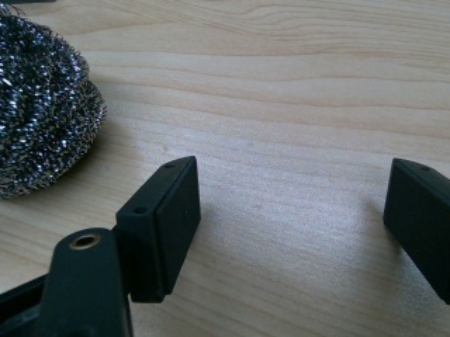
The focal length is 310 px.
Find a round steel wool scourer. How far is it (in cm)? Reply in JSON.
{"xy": [37, 106], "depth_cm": 8.5}
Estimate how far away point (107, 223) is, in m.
0.105
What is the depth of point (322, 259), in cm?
9.9
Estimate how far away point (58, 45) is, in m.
0.096
